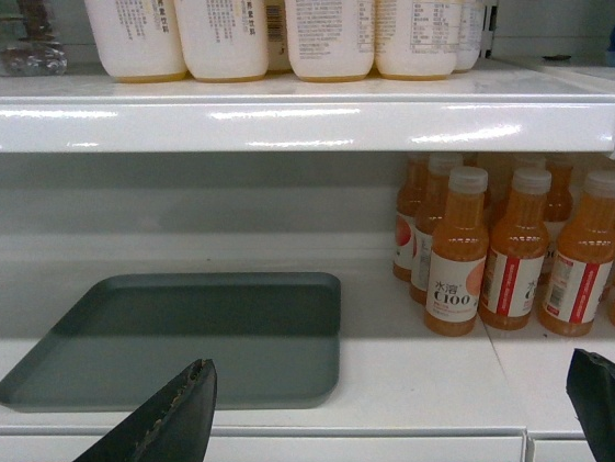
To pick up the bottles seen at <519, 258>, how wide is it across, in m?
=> about 0.065 metres
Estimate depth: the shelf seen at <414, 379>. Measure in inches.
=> about 18.3 inches
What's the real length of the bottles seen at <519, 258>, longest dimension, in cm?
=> about 19.7 centimetres
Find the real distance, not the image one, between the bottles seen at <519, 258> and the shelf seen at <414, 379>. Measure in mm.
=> about 179 millimetres
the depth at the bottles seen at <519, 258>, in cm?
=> about 49.2 centimetres
